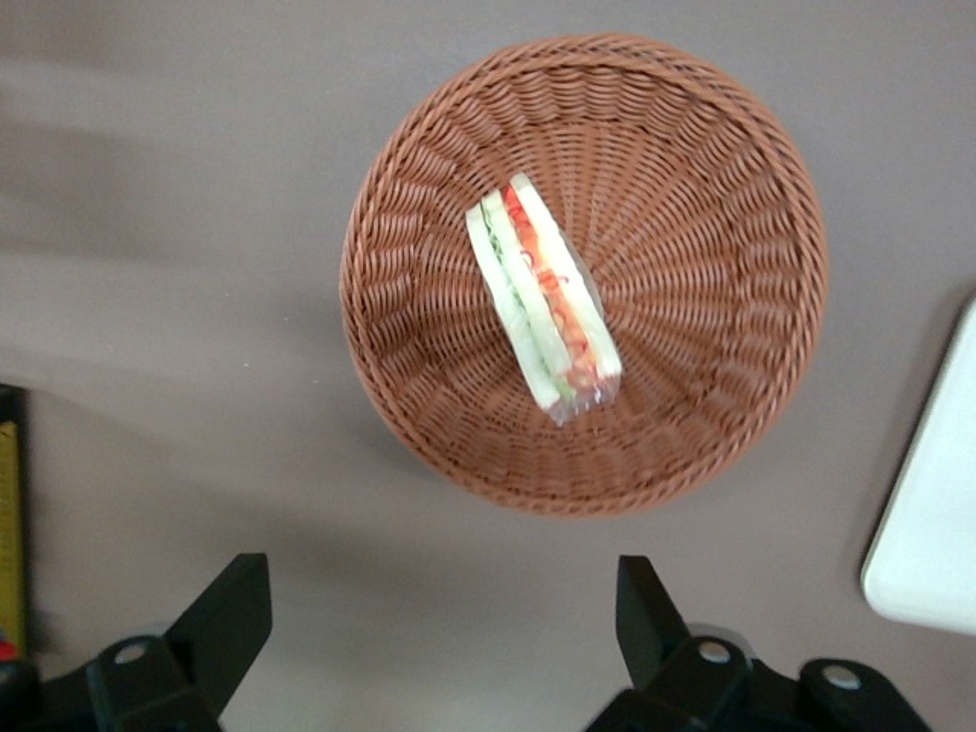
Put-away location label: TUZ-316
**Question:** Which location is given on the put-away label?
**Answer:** The put-away location is TUZ-316.

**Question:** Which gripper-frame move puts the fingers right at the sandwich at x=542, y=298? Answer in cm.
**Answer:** Right: 4cm, up: 7cm, forward: 17cm.

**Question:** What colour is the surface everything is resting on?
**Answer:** The surface is grey.

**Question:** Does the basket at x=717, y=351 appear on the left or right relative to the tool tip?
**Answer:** Right.

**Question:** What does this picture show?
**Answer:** A wrapped sandwich lies in a round woven basket on a grey surface, with black gripper fingers at the bottom and parts of a white object and a yellow and black object at the sides.

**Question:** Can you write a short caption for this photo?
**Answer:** A robot gripper hovers near a wrapped sandwich in a wicker basket.

